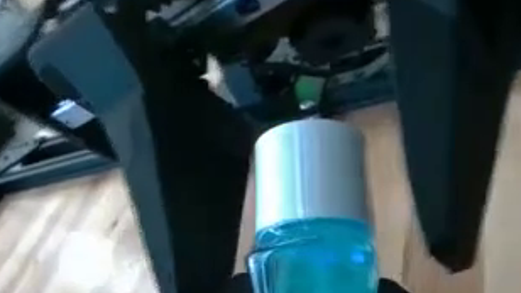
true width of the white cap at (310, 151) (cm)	2.1
